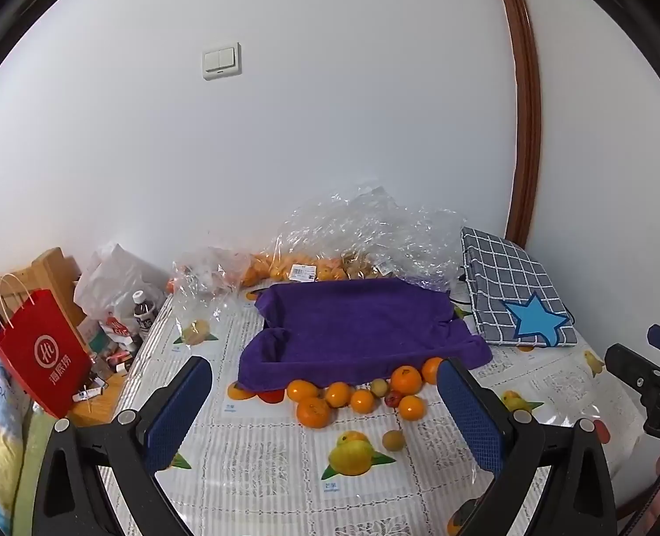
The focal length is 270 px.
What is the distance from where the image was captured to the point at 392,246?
0.572 meters

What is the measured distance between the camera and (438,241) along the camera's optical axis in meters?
0.523

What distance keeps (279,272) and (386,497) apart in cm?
48.6

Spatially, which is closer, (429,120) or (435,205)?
(429,120)

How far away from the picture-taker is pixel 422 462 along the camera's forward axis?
0.242 meters

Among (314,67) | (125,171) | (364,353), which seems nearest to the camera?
(364,353)

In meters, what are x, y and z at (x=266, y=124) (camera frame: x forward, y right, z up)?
(0.536, -0.141, 0.325)

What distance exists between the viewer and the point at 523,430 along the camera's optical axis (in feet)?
0.177

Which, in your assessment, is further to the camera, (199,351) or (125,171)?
(125,171)

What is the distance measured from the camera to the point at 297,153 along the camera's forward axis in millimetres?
577

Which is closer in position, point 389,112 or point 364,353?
point 364,353

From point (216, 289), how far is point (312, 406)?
30.5cm

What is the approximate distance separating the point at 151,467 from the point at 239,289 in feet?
1.677

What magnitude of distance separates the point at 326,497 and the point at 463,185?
74.0cm

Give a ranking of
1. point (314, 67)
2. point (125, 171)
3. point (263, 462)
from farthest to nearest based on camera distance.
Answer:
point (125, 171)
point (314, 67)
point (263, 462)

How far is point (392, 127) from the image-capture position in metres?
0.569

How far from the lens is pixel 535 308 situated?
1.449 feet

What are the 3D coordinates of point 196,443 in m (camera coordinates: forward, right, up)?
(0.259, -0.170, -0.221)

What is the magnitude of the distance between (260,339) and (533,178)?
0.812 m

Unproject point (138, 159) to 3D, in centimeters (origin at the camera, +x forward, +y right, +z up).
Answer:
(51.7, -48.0, 28.1)

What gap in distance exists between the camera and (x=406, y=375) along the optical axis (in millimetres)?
330

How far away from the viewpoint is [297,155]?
579mm

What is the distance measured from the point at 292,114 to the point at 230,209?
0.886 feet
